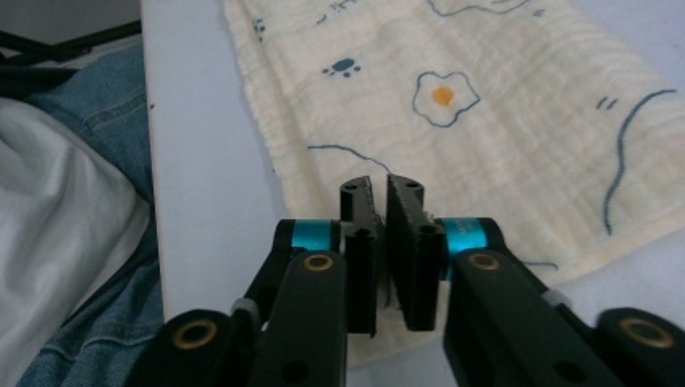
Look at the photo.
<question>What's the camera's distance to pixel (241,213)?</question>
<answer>Approximately 139 millimeters.</answer>
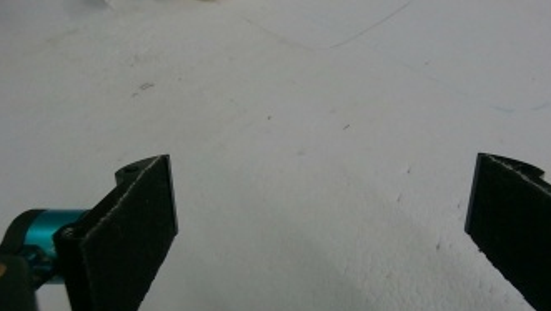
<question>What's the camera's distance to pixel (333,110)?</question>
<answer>Approximately 210 millimeters.</answer>
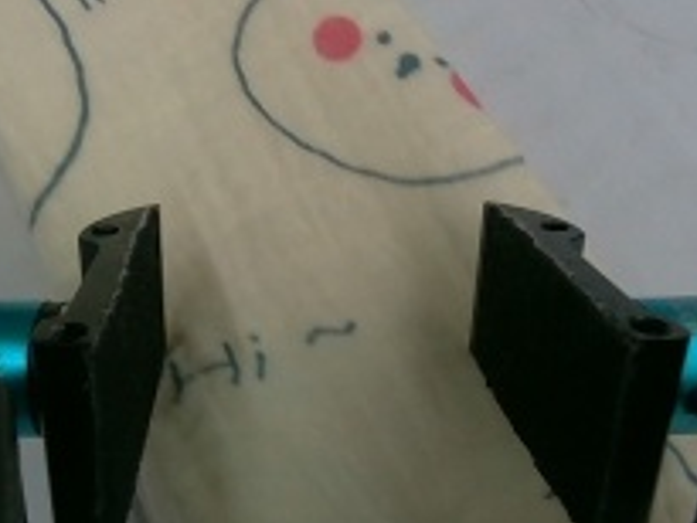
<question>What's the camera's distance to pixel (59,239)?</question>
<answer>Approximately 102 millimeters.</answer>
